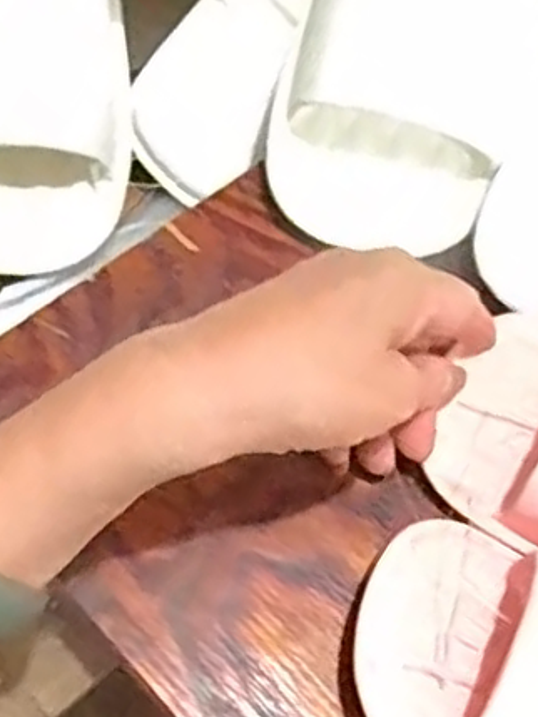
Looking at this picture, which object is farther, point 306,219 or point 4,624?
point 306,219

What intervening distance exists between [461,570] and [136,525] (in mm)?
116

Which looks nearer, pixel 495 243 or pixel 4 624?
pixel 4 624

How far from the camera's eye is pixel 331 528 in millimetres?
367

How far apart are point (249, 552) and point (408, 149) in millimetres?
187

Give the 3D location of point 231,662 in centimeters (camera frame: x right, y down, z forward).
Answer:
(-1.3, 10.4, 33.8)

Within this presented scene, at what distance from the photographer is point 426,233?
0.429 meters

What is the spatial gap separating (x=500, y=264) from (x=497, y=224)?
18 millimetres

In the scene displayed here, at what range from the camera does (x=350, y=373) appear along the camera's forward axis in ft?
0.990

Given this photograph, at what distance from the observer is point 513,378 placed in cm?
39.8

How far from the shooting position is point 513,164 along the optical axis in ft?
1.411

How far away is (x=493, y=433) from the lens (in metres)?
0.386

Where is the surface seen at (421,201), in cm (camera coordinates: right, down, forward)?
(6.4, -6.5, 43.1)

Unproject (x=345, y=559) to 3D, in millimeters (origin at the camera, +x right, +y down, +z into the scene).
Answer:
(28, 73, 362)

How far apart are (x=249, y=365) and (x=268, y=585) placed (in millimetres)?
99

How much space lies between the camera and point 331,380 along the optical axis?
298 millimetres

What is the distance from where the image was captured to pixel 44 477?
0.909 feet

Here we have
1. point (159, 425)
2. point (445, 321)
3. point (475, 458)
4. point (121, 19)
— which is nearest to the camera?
point (159, 425)

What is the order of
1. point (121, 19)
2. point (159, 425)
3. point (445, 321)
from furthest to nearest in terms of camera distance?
1. point (121, 19)
2. point (445, 321)
3. point (159, 425)

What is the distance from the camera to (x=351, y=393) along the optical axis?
0.303m

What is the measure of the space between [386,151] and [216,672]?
0.743ft
